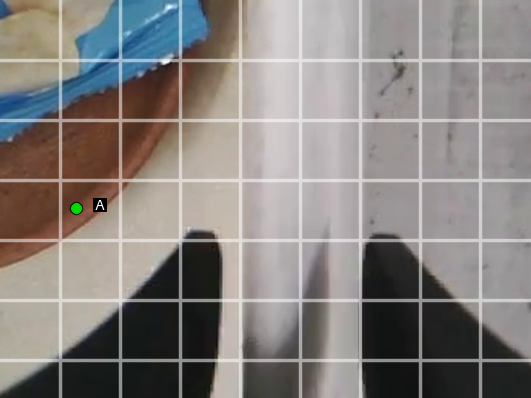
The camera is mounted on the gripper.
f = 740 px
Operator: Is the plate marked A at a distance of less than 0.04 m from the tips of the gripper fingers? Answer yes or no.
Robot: No
